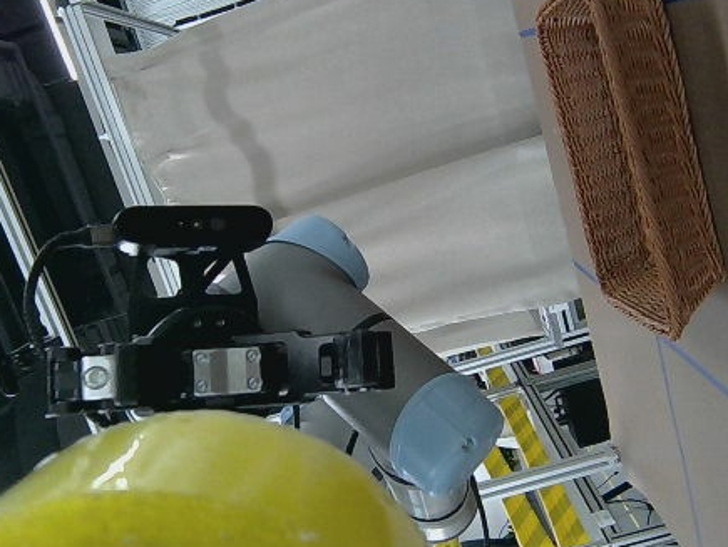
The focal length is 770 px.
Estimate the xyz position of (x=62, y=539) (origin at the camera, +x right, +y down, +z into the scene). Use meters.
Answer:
(-0.045, 0.039, 0.112)

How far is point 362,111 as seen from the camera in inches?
73.26

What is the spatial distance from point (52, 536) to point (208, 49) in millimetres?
1848

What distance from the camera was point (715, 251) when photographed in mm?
711

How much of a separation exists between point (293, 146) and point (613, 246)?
1.12 metres

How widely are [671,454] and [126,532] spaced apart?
3.544 feet

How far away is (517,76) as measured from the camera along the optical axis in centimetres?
182.3

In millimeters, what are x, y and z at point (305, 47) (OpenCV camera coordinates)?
(-138, -531, 1830)

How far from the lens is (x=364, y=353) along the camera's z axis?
317 mm

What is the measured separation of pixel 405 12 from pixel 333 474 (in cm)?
178.8

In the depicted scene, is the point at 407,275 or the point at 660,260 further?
the point at 407,275

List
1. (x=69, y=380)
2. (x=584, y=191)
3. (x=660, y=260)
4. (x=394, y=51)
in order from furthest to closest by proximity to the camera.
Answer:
(x=394, y=51), (x=584, y=191), (x=660, y=260), (x=69, y=380)

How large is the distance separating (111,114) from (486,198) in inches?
36.58

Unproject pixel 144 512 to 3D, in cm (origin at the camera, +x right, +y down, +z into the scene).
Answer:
(-3.3, 3.6, 11.4)

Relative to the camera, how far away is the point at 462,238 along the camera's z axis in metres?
1.92

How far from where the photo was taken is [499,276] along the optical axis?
6.360 ft

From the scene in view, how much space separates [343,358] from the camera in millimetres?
323

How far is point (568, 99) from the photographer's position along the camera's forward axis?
2.917 feet

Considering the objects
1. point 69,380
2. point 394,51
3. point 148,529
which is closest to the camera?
point 148,529

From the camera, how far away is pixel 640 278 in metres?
0.88

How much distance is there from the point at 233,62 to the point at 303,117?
0.21m

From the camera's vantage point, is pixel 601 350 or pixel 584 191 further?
pixel 601 350

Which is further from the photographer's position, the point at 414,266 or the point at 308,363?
the point at 414,266
